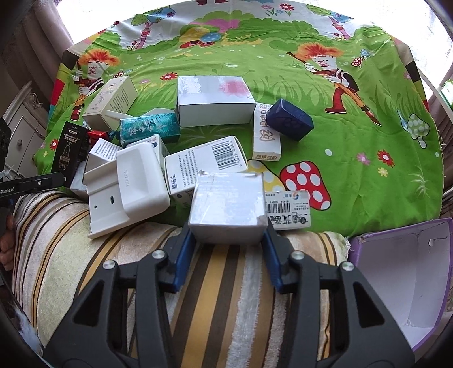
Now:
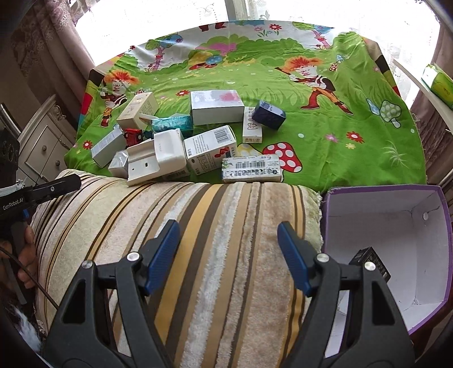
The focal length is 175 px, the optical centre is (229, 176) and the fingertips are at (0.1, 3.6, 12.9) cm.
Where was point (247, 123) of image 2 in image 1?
[259, 130]
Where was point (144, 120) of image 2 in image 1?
[113, 118]
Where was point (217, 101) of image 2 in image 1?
[215, 93]
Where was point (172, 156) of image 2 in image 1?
[145, 198]
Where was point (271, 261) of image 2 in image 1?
out of view
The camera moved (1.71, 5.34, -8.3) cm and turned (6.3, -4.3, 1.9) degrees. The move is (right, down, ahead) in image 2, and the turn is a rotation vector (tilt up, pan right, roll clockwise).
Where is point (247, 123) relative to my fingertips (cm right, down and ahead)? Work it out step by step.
Match in image 1: (259, 130)
Lens distortion: small
Without the rotation = (259, 130) rotated by (-6.3, 4.3, -1.9) degrees = (271, 148)
Shift in y = 148 - 123 = 25 px
Pixels from centre = 148 - 176 = -28 px
Depth = (focal length · move down - pixels from centre · move ahead) / shift = (175 · 5.34 - (-28) · (-8.3)) / 25 = (934.5 - 232.4) / 25 = 702.1 / 25 = 28.1 cm
Right of the camera ≈ 3.0 cm
Down from the camera ≈ -8.8 cm
Offset = (right, down, depth) - fingertips = (3.0, -8.8, 28.1) - (0.1, 3.6, 12.9) = (2.9, -12.4, 15.2) cm
Between the fingers? no
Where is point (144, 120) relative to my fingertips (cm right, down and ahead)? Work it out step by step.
Match in image 1: (113, 118)
Lens distortion: noticeable, but triangulation still works here
Without the rotation = (113, 118) rotated by (-6.3, 4.3, -1.9) degrees = (132, 144)
Shift in y = 144 - 120 = 24 px
Pixels from centre = 144 - 176 = -32 px
Depth = (focal length · move down - pixels from centre · move ahead) / shift = (175 · 5.34 - (-32) · (-8.3)) / 24 = (934.5 - 265.6) / 24 = 668.9 / 24 = 27.9 cm
Right of the camera ≈ -15.5 cm
Down from the camera ≈ -10.1 cm
Offset = (right, down, depth) - fingertips = (-15.5, -10.1, 27.9) - (0.1, 3.6, 12.9) = (-15.6, -13.7, 15.0) cm
Between the fingers? no
